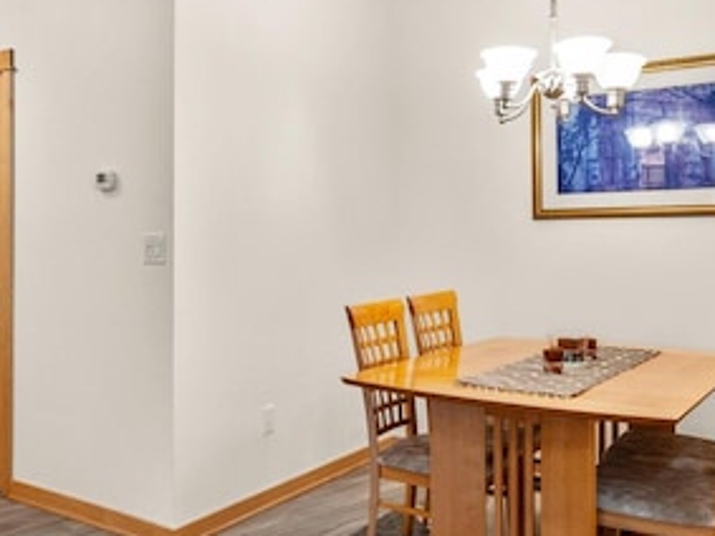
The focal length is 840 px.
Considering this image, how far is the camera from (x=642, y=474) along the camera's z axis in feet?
9.31

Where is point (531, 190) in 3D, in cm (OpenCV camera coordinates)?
(89, -41, 448)

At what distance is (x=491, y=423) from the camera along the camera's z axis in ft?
9.19

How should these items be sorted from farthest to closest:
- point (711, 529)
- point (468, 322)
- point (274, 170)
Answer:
point (468, 322) → point (274, 170) → point (711, 529)

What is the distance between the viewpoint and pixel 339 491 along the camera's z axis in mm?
4145

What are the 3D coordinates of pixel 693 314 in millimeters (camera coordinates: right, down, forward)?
(1526, 210, 4081)

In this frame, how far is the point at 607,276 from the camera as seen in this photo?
429 centimetres

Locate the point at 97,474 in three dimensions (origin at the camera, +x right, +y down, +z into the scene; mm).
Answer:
(-1141, 899, 3574)

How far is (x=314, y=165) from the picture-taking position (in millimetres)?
4234

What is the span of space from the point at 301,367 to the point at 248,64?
149cm

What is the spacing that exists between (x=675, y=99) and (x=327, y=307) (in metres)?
1.93

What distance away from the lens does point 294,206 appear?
13.4 ft

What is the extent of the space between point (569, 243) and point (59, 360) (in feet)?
8.44

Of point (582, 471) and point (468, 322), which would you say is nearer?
point (582, 471)

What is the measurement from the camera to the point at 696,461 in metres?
2.97

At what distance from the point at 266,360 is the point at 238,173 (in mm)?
884

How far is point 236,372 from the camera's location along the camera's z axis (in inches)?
145

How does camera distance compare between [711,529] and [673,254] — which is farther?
[673,254]

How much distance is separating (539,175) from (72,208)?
2355 mm

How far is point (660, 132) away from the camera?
4.14 metres

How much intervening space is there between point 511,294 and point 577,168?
2.42 ft

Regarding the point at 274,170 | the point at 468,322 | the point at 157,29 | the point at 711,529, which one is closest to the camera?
the point at 711,529

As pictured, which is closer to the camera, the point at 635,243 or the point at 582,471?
the point at 582,471
